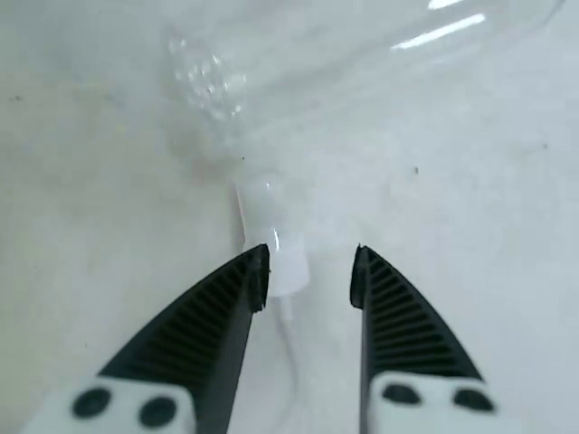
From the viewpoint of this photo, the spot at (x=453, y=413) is 7 cm away.
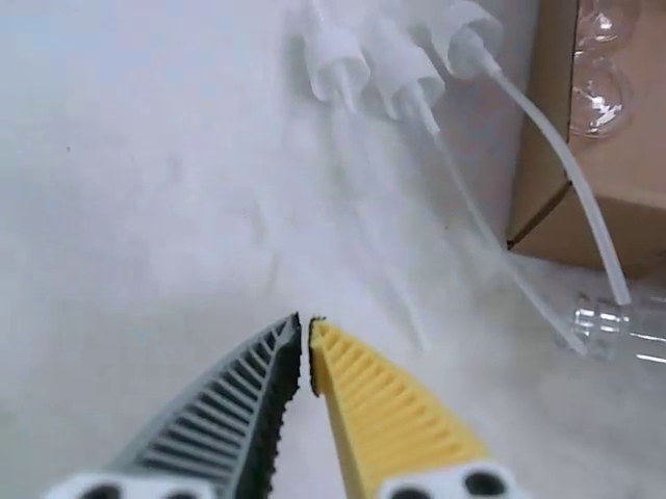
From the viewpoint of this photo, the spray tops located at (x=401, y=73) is 20 cm away.
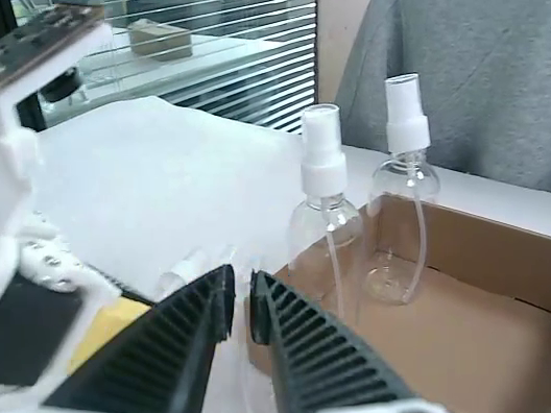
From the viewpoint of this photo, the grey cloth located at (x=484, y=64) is 51 cm away.
